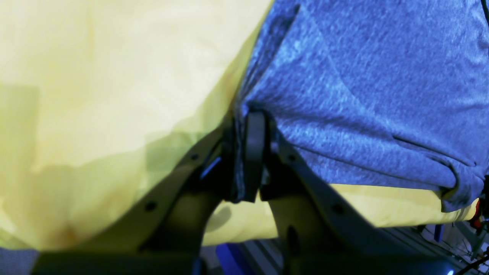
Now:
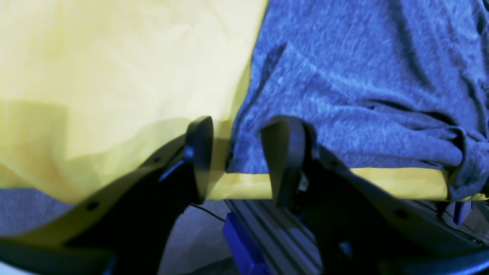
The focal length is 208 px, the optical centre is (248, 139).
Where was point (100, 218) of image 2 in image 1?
on the gripper
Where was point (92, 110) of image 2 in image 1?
[132, 153]
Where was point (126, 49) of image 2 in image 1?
[180, 87]
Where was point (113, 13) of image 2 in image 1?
[174, 46]
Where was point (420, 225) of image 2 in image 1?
on the gripper
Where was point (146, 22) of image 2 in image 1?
[206, 58]
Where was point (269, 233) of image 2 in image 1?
[271, 262]
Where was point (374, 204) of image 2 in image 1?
on the gripper
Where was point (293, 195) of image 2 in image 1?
on the gripper
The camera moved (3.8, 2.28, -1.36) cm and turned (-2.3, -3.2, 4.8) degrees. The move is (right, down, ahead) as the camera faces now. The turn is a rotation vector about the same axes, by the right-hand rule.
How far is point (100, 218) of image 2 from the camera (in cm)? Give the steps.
In image 1: it moves with the camera, so can't triangulate
Estimated depth ≈ 5.4 cm
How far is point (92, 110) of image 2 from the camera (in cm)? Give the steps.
In image 1: (132, 153)
Lens distortion: small
With the camera's turn undone = (132, 153) rotated by (2.3, 3.2, -4.8) degrees = (148, 153)
Parallax in x = 148 - 92 = 56 px
Pixels from centre = 148 - 248 = -100 px
Depth = (focal length · move right - pixels from centre · move ahead) / parallax = (208 · 3.8 - (-100) · (-1.36)) / 56 = (790.4 - 136) / 56 = 654.4 / 56 = 11.7 cm
